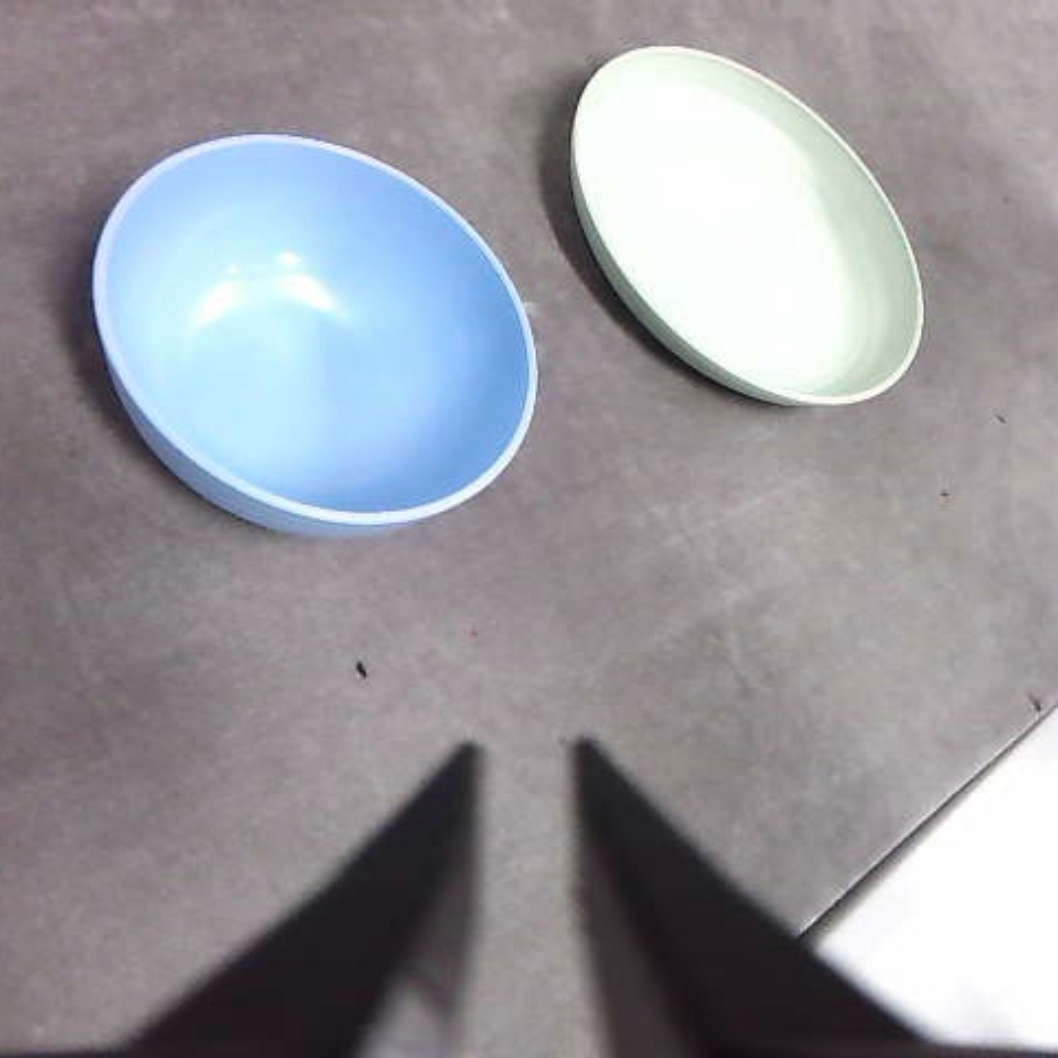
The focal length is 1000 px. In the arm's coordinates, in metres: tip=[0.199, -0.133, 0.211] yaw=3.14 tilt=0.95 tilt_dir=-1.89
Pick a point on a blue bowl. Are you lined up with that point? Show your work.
Blue bowl: pixel (320, 340)
Where the gripper would land if it went straight down: (259, 966)
Error right in the image ~ -0.009 m, after correcting for the viewing angle (in raw pixels, the point is right of the landing spot)
Error up in the image ~ 0.202 m
Image right, in the arm's axes = (cos(yaw), sin(yaw)) = (cos(3.14), sin(3.14)) = (-1.000, 0.002)
Image up, in the arm's axes = (-sin(yaw), cos(yaw)) = (-0.002, -1.000)
Move = error right * image right + error up * image up = -0.009 * (-1.000, 0.002) + 0.202 * (-0.002, -1.000) = (0.009, -0.202) m
Target = tip + move = (0.199, -0.133) + (0.009, -0.202) = (0.208, -0.335) m
Distance to move = sqrt(0.009**2 + (-0.202)**2) = 0.202 m
Lined up (within 0.02 m)? 0.202 >= 0.02, so no
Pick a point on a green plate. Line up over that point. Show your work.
Green plate: pixel (746, 232)
Where the gripper would land if it went straight down: (259, 966)
Error right in the image ~ 0.194 m
Error up in the image ~ 0.346 m
Image right, in the arm's axes = (cos(yaw), sin(yaw)) = (cos(3.14), sin(3.14)) = (-1.000, 0.002)
Image up, in the arm's axes = (-sin(yaw), cos(yaw)) = (-0.002, -1.000)
Move = error right * image right + error up * image up = 0.194 * (-1.000, 0.002) + 0.346 * (-0.002, -1.000) = (-0.195, -0.346) m
Target = tip + move = (0.199, -0.133) + (-0.195, -0.346) = (0.004, -0.479) m
Distance to move = sqrt((-0.195)**2 + (-0.346)**2) = 0.397 m
Lined up before moving (within 0.02 m)? 0.397 >= 0.02, so no
